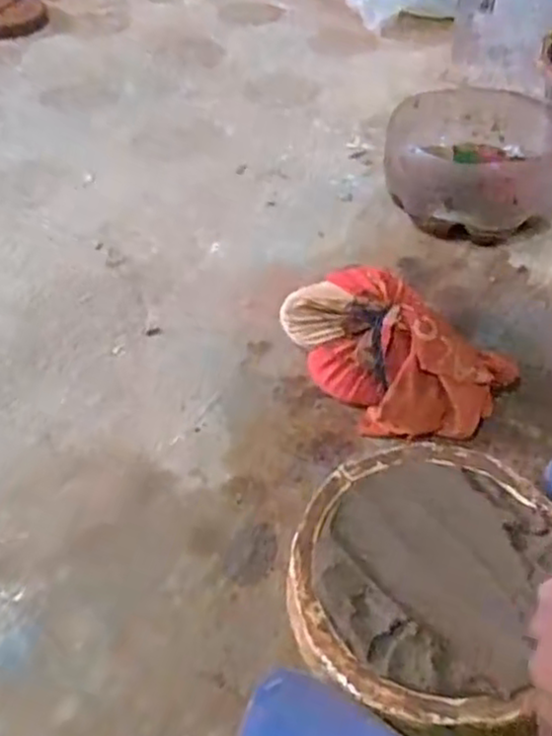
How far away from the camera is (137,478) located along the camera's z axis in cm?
70.8

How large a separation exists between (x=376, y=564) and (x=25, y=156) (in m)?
0.867

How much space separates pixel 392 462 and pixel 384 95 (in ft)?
2.835

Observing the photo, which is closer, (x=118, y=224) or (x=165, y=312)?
(x=165, y=312)

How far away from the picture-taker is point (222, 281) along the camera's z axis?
89.4cm

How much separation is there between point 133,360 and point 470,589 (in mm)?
445

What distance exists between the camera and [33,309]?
0.886m

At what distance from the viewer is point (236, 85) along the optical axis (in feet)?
4.253

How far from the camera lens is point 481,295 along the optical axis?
875 mm

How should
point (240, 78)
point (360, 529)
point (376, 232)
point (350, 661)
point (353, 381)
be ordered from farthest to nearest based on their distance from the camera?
point (240, 78)
point (376, 232)
point (353, 381)
point (360, 529)
point (350, 661)

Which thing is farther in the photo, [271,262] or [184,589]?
[271,262]

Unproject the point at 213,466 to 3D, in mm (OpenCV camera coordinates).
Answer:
(-60, 96, 715)

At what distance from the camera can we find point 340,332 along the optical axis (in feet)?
2.442

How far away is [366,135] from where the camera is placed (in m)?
1.159

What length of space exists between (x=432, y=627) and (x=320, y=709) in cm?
10.4

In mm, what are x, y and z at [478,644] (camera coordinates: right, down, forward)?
(147, 200, 528)

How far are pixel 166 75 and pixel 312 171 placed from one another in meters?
0.429

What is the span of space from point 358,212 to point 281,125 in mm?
295

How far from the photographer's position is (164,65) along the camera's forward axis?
1354 millimetres

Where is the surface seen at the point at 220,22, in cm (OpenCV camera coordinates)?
(-11.4, -71.5, 146.4)

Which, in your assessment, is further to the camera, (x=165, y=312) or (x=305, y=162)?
(x=305, y=162)

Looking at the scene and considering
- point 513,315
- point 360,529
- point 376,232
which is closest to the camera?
point 360,529

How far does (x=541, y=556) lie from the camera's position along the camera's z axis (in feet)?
1.854
